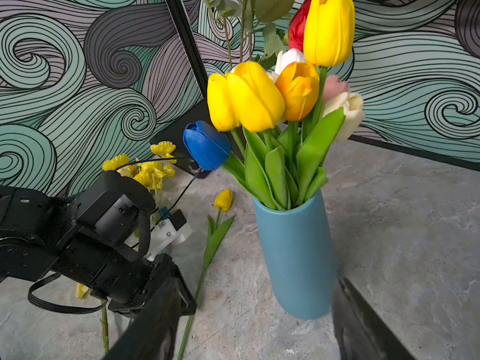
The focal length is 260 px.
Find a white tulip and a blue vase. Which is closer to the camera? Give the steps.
White tulip: pixel (346, 100), depth: about 19.5 cm
Blue vase: pixel (295, 231), depth: about 26.4 cm
Depths: 19.5 < 26.4
Closer to the camera: white tulip
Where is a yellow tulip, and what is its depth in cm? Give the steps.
Position in the image: (331, 16)
Edges: (305, 26), (354, 31)
Span in pixels = sqrt((354 - 305)^2 + (31 - 26)^2) = 49 px
Actual span: about 3.2 cm
Depth = focal length * actual span / span in pixels = 260 * 3.2 / 49 = 17.0 cm
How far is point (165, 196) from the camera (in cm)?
64.8
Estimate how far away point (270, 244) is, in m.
0.293
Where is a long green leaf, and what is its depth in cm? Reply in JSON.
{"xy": [311, 154], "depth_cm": 20.9}
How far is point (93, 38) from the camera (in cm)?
61.4
